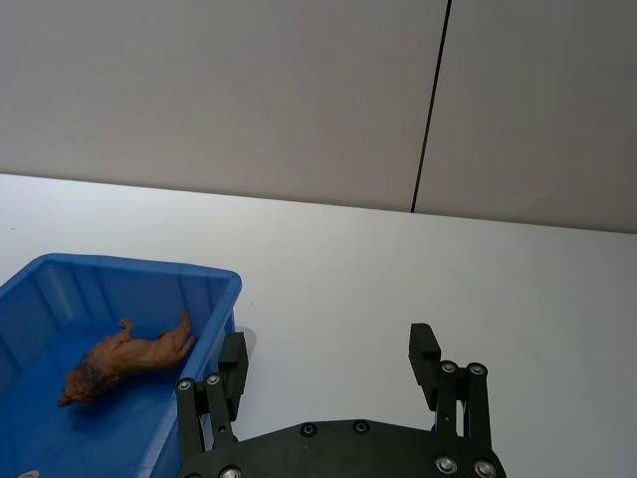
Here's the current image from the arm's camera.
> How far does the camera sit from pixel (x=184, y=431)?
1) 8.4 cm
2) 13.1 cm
2
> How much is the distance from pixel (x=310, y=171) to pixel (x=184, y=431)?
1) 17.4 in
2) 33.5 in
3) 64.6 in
1
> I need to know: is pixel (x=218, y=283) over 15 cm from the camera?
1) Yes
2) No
1
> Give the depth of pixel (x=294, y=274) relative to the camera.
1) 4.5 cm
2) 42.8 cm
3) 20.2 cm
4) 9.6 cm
2
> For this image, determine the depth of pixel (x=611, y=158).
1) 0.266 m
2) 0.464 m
2
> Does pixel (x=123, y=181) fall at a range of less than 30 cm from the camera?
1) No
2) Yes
1
